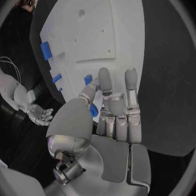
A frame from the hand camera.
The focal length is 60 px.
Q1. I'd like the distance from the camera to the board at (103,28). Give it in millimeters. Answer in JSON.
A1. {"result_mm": 83}

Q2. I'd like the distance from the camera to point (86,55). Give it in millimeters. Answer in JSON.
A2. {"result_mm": 128}

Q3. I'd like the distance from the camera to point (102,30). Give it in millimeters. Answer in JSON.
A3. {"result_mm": 86}

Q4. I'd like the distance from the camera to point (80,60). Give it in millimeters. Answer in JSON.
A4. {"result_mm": 144}

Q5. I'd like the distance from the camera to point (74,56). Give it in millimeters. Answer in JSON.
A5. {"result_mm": 148}

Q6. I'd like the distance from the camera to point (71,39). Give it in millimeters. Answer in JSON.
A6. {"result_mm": 123}

